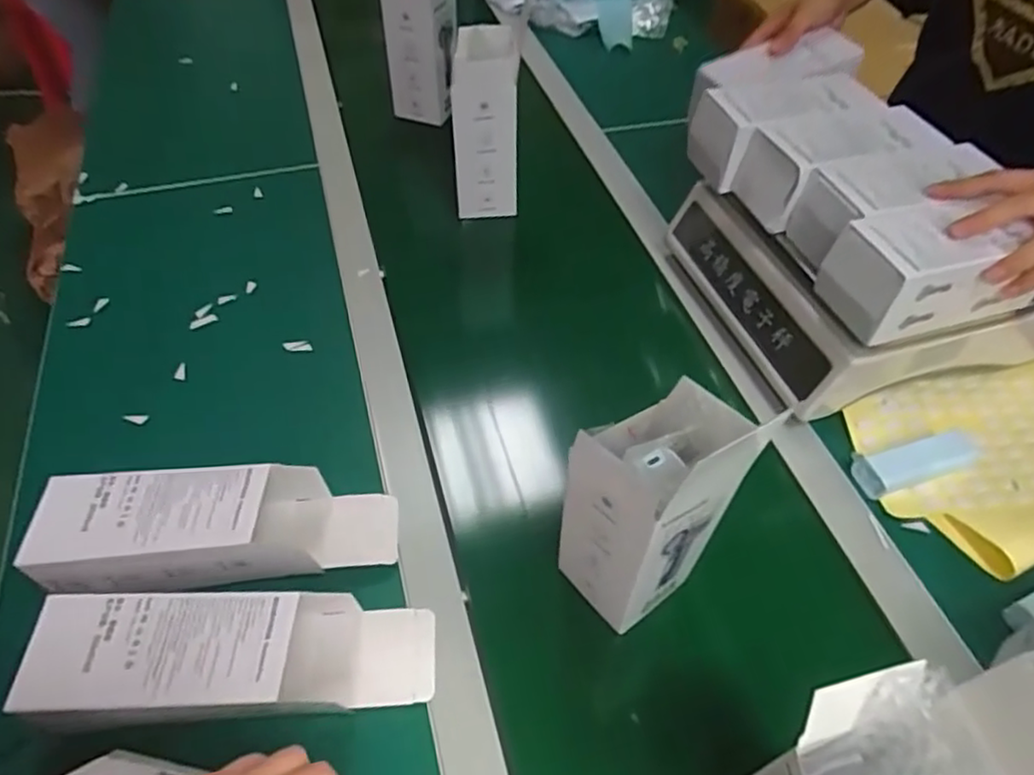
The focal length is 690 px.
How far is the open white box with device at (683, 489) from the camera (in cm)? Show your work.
Edges: (706, 390), (579, 593)
Physical size ≈ 16.2 cm
Size in pixels = √((706 − 579)² + (593 − 390)²) = 239 px
Depth = focal length × physical size / size in pixels = 690 × 16.2 / 239 = 46.8 cm
